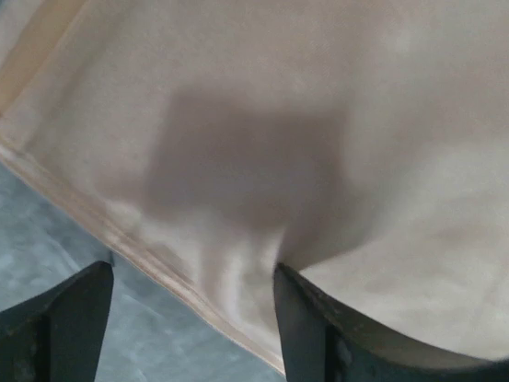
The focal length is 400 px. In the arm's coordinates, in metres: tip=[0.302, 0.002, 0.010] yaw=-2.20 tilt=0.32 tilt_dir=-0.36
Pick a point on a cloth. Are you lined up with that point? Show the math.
Cloth: pixel (351, 138)
Where the gripper would land: (192, 265)
Gap right in the image ~ 0.049 m
Gap up in the image ~ 0.053 m
Image right, in the arm's axes = (cos(yaw), sin(yaw)) = (cos(-2.20), sin(-2.20)) = (-0.589, -0.808)
Image up, in the arm's axes = (-sin(yaw), cos(yaw)) = (0.808, -0.589)
Move = gap right * image right + gap up * image up = 0.049 * (-0.589, -0.808) + 0.053 * (0.808, -0.589) = (0.014, -0.071) m
Target = tip + move = (0.302, 0.002) + (0.014, -0.071) = (0.316, -0.069) m
Distance to move = sqrt(0.014**2 + (-0.071)**2) = 0.072 m
Lined up (within 0.02 m)? 0.072 >= 0.02, so no
